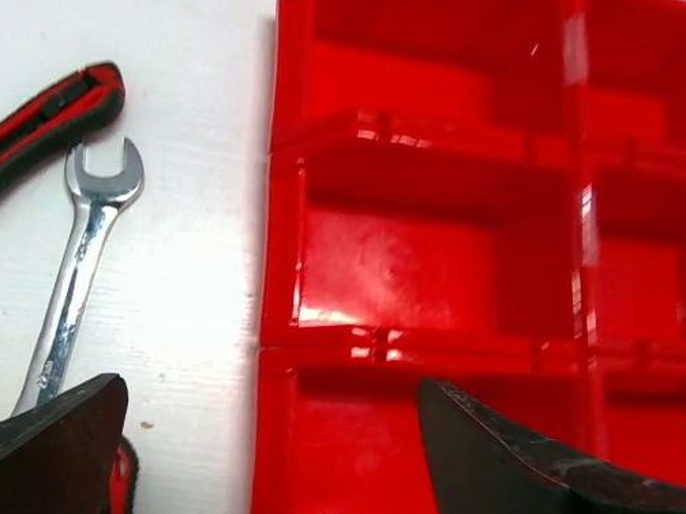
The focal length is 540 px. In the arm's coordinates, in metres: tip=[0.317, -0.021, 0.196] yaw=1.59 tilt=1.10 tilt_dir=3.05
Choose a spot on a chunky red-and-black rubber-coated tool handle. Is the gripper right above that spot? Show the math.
Chunky red-and-black rubber-coated tool handle: at (85, 101)
Spot straight below the gripper: (217, 415)
Error right in the image ≈ -0.087 m
Error up in the image ≈ 0.185 m
Image right, in the arm's axes = (cos(yaw), sin(yaw)) = (cos(1.59), sin(1.59)) = (-0.019, 1.000)
Image up, in the arm's axes = (-sin(yaw), cos(yaw)) = (-1.000, -0.019)
Move = error right × image right + error up × image up = -0.087 × (-0.019, 1.000) + 0.185 × (-1.000, -0.019) = (-0.183, -0.091) m
Goal = tip + move = (0.317, -0.021) + (-0.183, -0.091) = (0.134, -0.112) m
Distance to move = √((-0.183)² + (-0.091)²) = 0.204 m
Lined up (within 0.02 m)? 0.204 ≥ 0.02, so no
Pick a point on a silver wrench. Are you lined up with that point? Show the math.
Silver wrench: at (100, 199)
Spot straight below the gripper: (217, 415)
Error right in the image ≈ -0.078 m
Error up in the image ≈ 0.131 m
Image right, in the arm's axes = (cos(yaw), sin(yaw)) = (cos(1.59), sin(1.59)) = (-0.019, 1.000)
Image up, in the arm's axes = (-sin(yaw), cos(yaw)) = (-1.000, -0.019)
Move = error right × image right + error up × image up = -0.078 × (-0.019, 1.000) + 0.131 × (-1.000, -0.019) = (-0.130, -0.080) m
Goal = tip + move = (0.317, -0.021) + (-0.130, -0.080) = (0.187, -0.101) m
Distance to move = √((-0.130)² + (-0.080)²) = 0.153 m
Lined up (within 0.02 m)? 0.153 ≥ 0.02, so no
